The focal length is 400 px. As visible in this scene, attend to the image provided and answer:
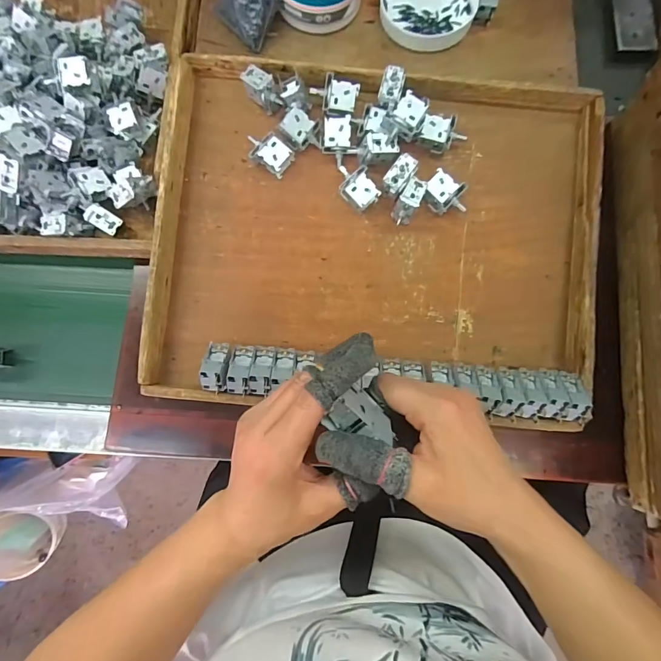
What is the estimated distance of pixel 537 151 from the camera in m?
0.489

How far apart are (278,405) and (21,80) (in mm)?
514

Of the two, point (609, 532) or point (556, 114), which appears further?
point (609, 532)

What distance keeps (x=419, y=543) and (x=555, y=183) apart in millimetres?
441

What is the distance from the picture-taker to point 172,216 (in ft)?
1.507

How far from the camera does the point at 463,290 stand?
0.474m

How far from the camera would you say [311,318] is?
465 mm

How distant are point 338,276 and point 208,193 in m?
0.185

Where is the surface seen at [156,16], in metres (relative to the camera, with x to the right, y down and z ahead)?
(-0.229, -0.413, 0.521)

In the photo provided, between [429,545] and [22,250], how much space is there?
1.831 ft

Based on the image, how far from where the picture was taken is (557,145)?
48.9cm

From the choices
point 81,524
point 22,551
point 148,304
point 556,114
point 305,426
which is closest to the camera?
point 305,426

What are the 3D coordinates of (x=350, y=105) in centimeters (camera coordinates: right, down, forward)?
(2.3, -26.1, 46.0)

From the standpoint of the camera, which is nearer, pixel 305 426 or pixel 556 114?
pixel 305 426

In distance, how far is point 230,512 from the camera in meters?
0.268

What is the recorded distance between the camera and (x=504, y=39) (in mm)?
515

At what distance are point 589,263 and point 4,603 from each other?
148.8cm

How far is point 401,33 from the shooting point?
0.501m

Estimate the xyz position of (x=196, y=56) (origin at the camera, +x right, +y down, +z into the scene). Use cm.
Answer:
(-15.5, -31.6, 45.6)

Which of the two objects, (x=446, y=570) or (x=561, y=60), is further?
(x=561, y=60)

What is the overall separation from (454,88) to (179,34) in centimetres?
34.7

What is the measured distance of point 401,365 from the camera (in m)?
0.444

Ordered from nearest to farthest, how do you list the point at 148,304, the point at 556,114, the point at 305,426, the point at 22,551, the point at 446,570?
the point at 305,426 < the point at 446,570 < the point at 148,304 < the point at 556,114 < the point at 22,551
